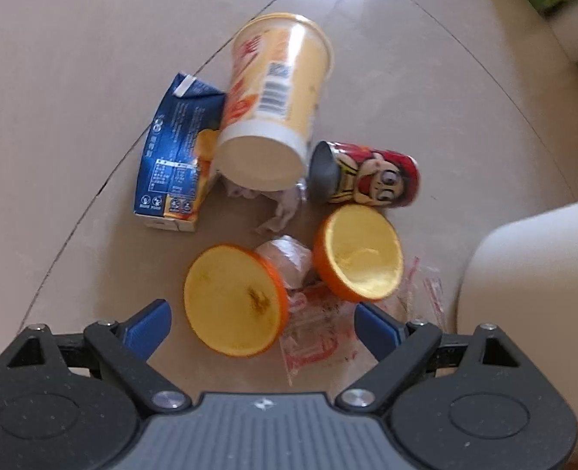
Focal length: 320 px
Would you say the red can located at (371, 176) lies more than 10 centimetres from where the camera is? yep
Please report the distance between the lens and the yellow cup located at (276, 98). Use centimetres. 17.3 centimetres
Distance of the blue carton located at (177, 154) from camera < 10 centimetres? nope
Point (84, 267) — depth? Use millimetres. 202 millimetres
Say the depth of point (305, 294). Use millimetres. 237 millimetres
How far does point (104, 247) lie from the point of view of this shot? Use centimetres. 20.9 centimetres
